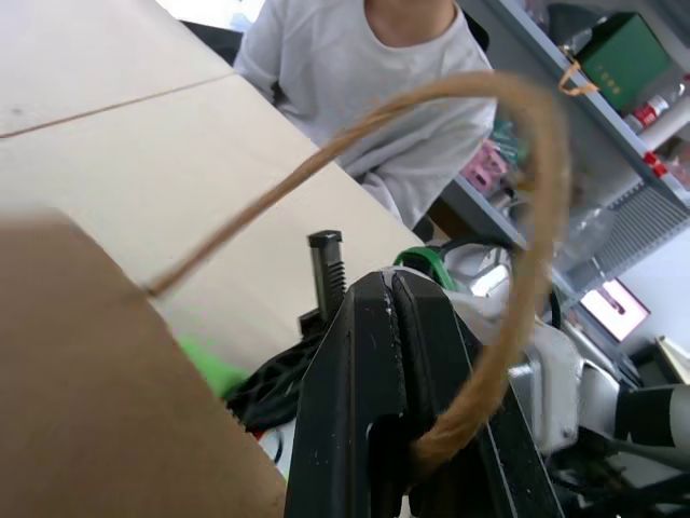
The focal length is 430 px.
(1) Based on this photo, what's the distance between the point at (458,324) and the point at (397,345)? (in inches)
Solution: 0.5
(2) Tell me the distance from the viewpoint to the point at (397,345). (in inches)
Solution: 2.6
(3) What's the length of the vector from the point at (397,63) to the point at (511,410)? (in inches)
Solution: 28.3
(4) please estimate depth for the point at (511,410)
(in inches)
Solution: 2.3
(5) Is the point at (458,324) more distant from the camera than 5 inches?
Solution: no
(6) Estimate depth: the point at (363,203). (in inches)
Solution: 25.1
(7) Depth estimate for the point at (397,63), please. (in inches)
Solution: 27.1
